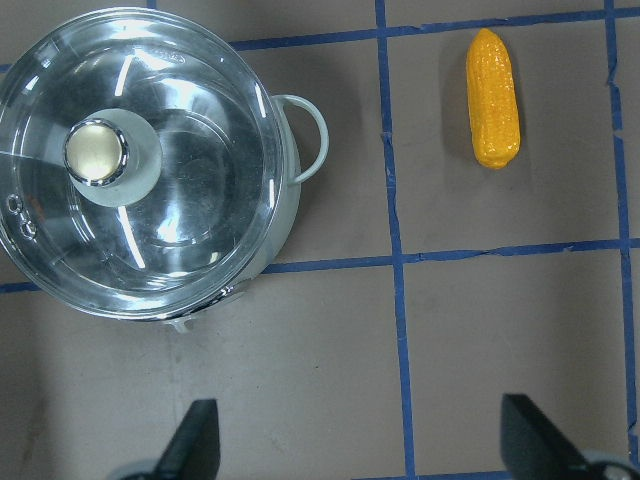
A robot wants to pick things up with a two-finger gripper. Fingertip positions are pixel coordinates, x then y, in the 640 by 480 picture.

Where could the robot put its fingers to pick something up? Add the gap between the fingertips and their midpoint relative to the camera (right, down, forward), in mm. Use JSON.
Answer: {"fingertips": [[458, 109], [517, 101]], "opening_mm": 61, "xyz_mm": [164, -133, 469]}

